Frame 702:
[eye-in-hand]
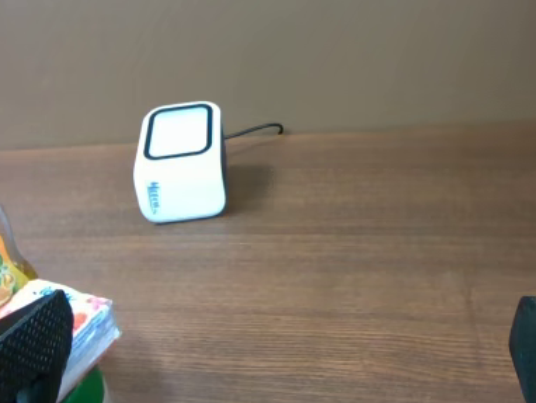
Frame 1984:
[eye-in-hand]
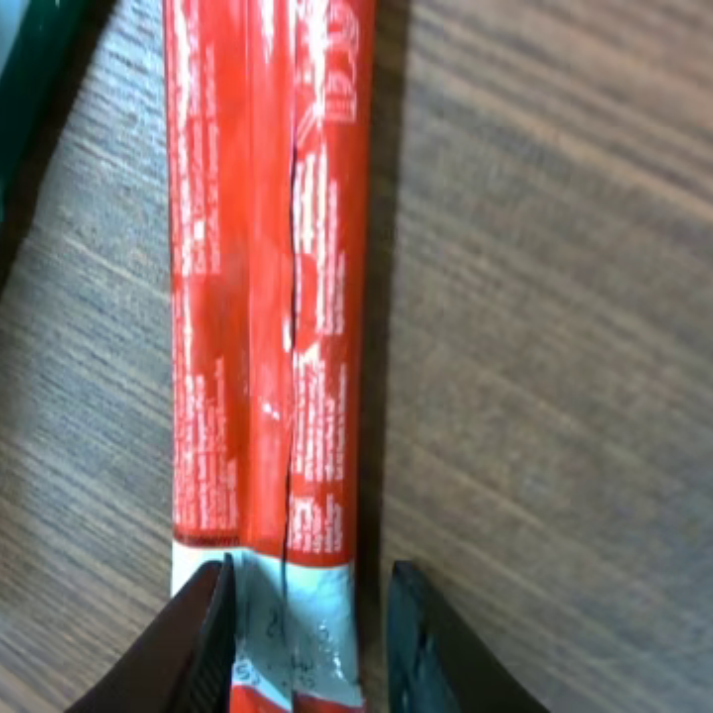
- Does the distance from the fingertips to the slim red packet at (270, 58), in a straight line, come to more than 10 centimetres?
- no
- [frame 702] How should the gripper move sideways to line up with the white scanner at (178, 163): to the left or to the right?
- left
